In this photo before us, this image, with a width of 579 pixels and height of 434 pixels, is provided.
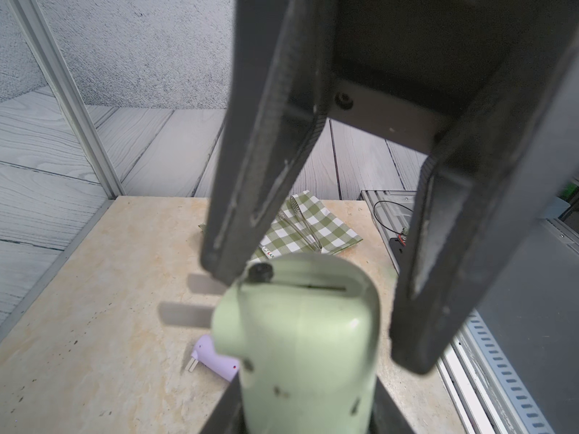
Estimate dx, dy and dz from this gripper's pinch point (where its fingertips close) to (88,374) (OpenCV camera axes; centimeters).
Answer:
(-29.3, 15.8, 25.7)

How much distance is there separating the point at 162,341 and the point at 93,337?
0.11 meters

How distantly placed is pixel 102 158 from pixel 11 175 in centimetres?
18.6

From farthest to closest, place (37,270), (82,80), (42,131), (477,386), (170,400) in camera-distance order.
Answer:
(82,80) → (42,131) → (37,270) → (477,386) → (170,400)

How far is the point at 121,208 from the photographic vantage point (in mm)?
618

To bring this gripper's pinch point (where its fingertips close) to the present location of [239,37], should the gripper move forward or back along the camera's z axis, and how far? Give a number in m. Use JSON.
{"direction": "back", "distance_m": 0.041}

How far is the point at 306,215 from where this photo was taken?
62.8 centimetres

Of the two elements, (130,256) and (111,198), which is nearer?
(130,256)

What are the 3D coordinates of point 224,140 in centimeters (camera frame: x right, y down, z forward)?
(-1.5, -1.6, 5.7)

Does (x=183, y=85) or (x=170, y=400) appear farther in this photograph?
(x=183, y=85)

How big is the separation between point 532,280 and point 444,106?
0.68 m

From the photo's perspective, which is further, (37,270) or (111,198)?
(111,198)

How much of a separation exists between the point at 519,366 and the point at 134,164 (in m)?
0.93

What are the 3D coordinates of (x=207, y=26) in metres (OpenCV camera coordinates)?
(-0.164, -0.361, 0.520)

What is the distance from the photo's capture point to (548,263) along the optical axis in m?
0.55

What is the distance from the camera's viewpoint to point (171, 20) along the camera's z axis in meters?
0.51

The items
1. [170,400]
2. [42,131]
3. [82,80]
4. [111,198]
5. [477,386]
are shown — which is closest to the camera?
[170,400]

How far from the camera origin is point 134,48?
0.54 m

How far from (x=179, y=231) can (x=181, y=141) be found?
23.1 centimetres

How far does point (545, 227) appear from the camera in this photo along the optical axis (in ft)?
2.14

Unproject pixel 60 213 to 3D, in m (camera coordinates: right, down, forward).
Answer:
(-0.469, -0.006, 0.518)

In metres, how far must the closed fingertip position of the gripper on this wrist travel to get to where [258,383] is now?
0.04

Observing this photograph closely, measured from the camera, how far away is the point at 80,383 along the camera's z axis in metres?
0.34

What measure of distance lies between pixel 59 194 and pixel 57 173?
0.04 meters

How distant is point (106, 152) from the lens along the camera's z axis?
65.1cm

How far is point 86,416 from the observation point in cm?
31.4

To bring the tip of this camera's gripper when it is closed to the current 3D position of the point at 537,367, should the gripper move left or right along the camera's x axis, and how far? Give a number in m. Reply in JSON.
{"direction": "right", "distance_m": 0.416}
